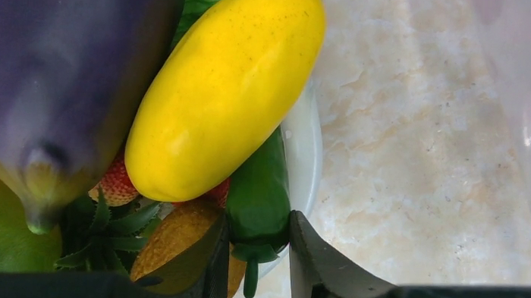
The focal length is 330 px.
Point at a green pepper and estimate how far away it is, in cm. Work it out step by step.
Location: (258, 203)
Edge pixels: (228, 215), (290, 210)
Size in pixels = sqrt((290 - 228)**2 + (215 - 210)**2) = 62 px
Real size ~ 2.8 cm
Depth = focal length * real size / size in pixels = 330 * 2.8 / 62 = 14.9 cm
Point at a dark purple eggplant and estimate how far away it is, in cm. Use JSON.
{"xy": [73, 49], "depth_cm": 11.4}
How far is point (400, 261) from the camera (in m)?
0.32
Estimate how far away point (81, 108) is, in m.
0.12
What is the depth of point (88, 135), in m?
0.12
